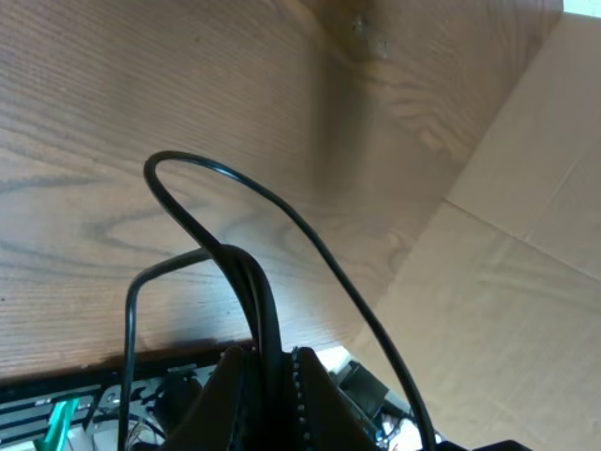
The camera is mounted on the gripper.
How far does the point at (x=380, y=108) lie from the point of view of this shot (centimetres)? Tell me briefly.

From the viewpoint of this photo, the point at (x=380, y=108) is 52.6 cm away.

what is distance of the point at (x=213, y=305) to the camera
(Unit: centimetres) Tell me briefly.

Relative to the camera, the point at (x=213, y=305) sits at a depth of 49.5 cm.

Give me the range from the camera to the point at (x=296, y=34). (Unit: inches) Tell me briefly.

Measured from the camera, the point at (x=296, y=34) is 14.4 in away.

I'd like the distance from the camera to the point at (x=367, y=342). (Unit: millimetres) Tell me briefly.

The depth of the point at (x=367, y=342) is 945 mm.

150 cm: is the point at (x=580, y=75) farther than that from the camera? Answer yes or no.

No.

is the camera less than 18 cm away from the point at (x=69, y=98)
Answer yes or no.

No.

